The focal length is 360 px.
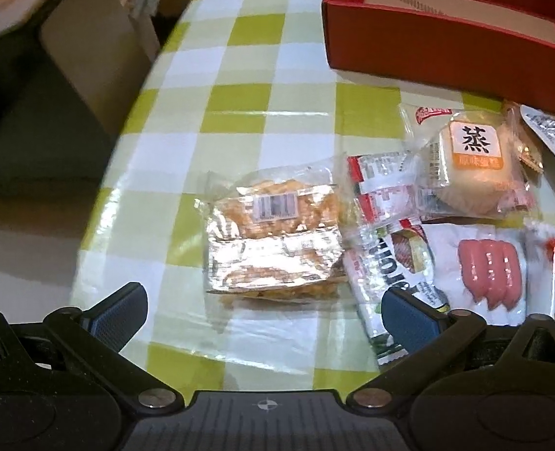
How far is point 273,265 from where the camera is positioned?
210 mm

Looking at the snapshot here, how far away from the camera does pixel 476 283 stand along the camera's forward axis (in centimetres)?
19.0

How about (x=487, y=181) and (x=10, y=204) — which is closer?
(x=487, y=181)

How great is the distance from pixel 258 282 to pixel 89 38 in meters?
0.26

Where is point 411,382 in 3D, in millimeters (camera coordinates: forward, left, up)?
(67, -28, -32)

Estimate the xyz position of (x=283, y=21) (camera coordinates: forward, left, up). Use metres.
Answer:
(0.339, -0.007, 0.212)

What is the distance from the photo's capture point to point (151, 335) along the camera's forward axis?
22.8 centimetres

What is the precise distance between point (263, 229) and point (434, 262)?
0.340ft

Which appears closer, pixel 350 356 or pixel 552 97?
pixel 350 356

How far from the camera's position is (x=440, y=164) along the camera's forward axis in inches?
7.87

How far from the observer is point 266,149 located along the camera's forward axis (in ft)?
0.90

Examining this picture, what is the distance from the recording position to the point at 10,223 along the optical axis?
0.63m

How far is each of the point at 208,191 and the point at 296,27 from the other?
0.20m

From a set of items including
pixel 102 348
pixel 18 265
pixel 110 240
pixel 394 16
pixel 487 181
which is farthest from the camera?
pixel 18 265

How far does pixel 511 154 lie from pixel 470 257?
7.1 centimetres

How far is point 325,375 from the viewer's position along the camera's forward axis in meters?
0.20

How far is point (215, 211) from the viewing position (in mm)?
225

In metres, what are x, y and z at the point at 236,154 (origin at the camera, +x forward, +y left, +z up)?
(0.275, 0.032, 0.055)

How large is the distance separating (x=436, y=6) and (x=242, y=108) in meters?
0.25

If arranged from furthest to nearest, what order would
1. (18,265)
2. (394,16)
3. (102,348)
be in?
1. (18,265)
2. (394,16)
3. (102,348)

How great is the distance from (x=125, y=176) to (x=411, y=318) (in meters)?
0.25

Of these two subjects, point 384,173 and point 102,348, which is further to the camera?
point 384,173

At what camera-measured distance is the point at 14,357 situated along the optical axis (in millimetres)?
62
